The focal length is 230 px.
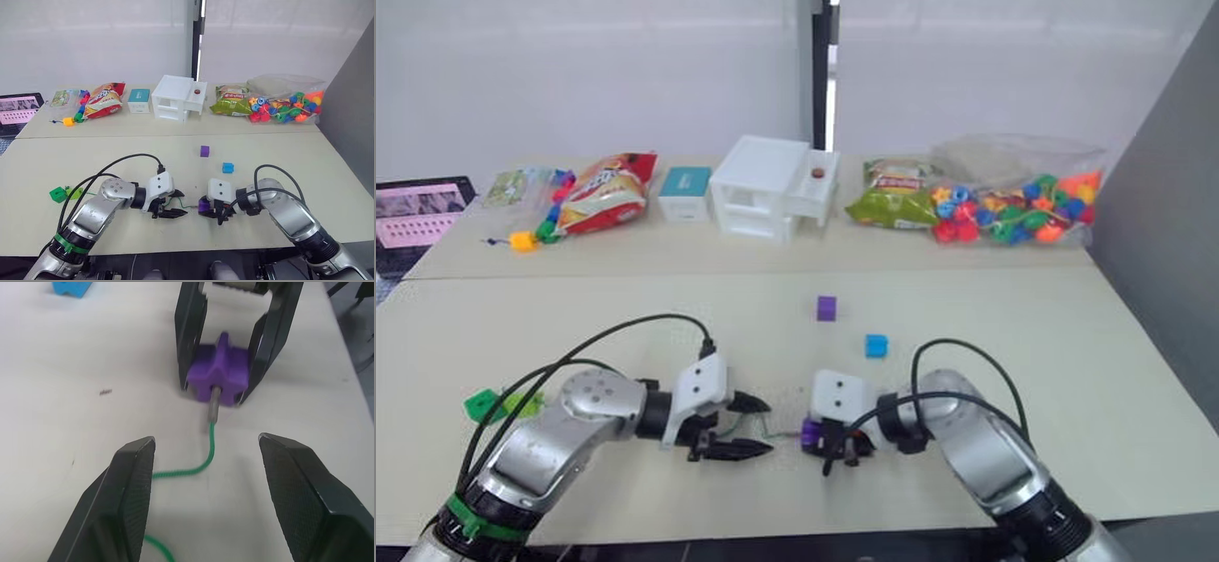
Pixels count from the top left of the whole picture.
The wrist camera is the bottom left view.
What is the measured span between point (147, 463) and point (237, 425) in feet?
0.220

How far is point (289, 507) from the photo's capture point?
0.234ft

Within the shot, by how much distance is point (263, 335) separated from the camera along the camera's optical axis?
0.120 meters

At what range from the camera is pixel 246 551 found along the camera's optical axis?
0.095 metres

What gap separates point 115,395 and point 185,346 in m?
0.052

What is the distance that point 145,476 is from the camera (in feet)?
0.260

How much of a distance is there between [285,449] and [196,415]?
6.7cm

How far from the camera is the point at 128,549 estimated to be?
0.061m

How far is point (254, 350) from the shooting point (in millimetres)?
124

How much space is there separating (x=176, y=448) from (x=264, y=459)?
0.047 m

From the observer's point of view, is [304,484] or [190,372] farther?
[190,372]

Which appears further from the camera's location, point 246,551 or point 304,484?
point 246,551

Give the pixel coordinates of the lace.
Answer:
(206, 463)

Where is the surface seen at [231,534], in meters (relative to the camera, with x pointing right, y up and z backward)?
(0.019, -0.049, -0.099)

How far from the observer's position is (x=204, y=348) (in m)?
0.134

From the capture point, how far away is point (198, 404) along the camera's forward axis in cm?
13.9

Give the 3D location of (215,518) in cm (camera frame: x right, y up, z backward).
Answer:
(1.3, -4.4, -10.3)

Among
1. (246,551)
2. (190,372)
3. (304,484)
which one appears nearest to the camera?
(304,484)
